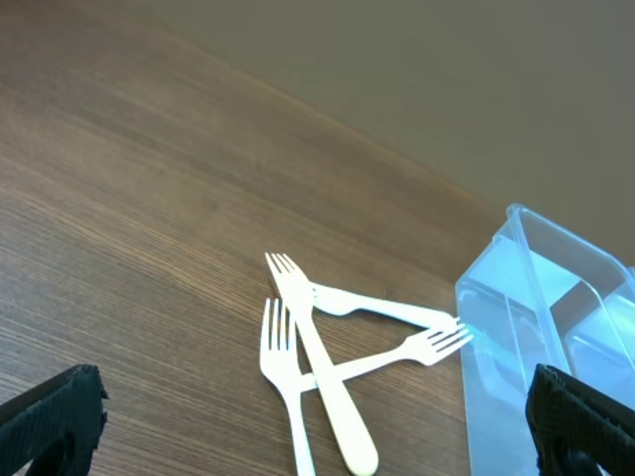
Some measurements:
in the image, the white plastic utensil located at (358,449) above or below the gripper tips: below
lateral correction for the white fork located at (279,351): left
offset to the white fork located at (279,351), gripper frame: 25mm to the left, 127mm down, 155mm forward
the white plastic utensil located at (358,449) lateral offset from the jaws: 24mm to the right
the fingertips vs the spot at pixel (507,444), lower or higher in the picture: higher
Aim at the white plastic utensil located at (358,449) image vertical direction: down
